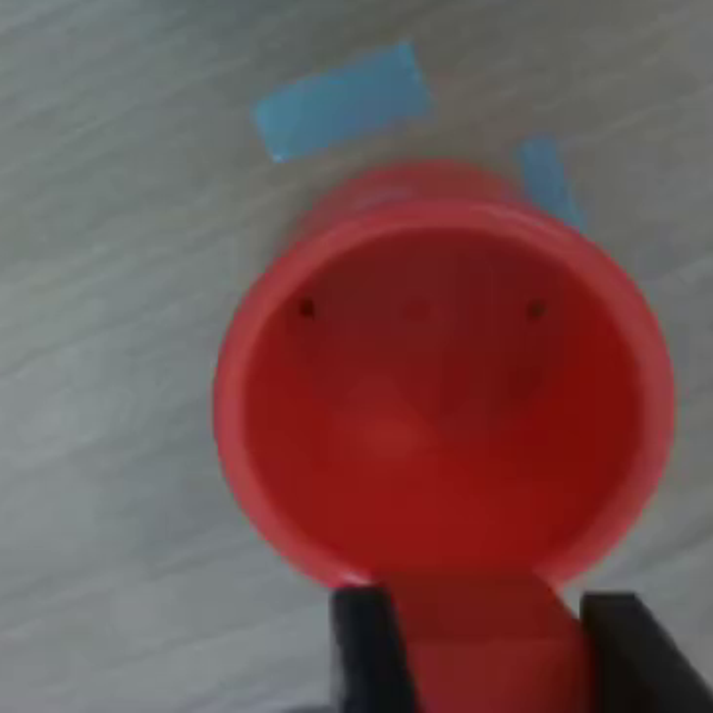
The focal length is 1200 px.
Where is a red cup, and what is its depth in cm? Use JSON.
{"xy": [440, 372], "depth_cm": 32.0}
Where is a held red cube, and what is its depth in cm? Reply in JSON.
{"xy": [484, 647], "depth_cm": 14.7}
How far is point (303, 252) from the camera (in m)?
0.244
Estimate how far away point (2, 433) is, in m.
0.343
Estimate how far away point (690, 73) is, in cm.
29.8
